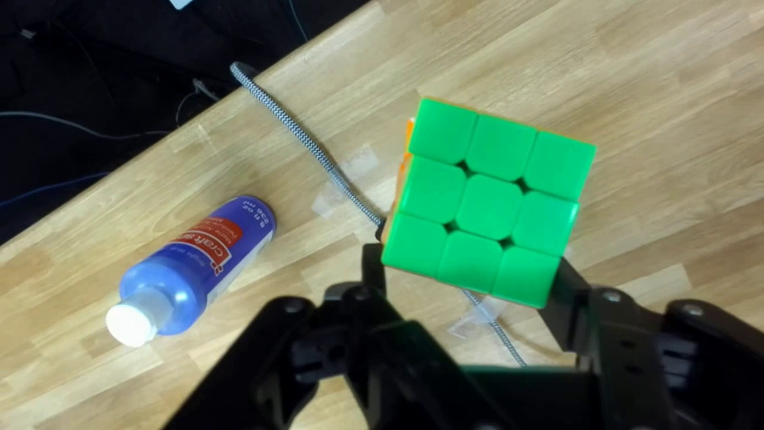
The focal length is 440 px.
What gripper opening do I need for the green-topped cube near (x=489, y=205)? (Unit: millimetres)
Best guess: 19 millimetres.
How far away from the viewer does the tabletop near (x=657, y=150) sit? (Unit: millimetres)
About 325 millimetres from the camera.
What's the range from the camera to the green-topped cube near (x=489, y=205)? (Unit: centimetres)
Looks like 14.2 centimetres.
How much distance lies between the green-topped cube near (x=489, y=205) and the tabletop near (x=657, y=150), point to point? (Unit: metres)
It's about 0.254 metres.
